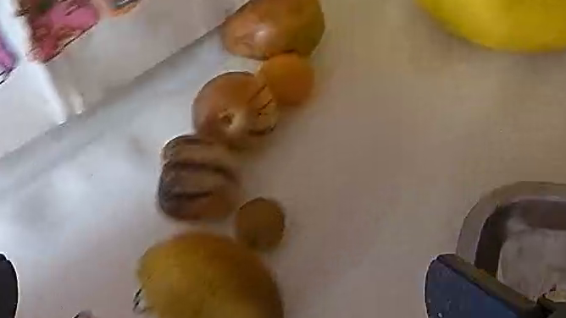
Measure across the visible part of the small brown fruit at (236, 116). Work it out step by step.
Actual size: about 4.4 cm
Endpoints: (212, 80), (254, 142)
Size in the image = sqrt((254 - 212)^2 + (142 - 80)^2) = 75 px
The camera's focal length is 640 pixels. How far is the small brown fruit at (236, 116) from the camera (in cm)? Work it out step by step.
Distance from the camera = focal length * actual size / size in the image = 640 * 4.4 / 75 = 37.5 cm
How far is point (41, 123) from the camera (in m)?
0.386
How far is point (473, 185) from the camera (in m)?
0.332
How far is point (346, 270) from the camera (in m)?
0.318
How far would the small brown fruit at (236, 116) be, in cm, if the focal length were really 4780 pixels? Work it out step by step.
Distance from the camera = focal length * actual size / size in the image = 4780 * 4.4 / 75 = 280.4 cm
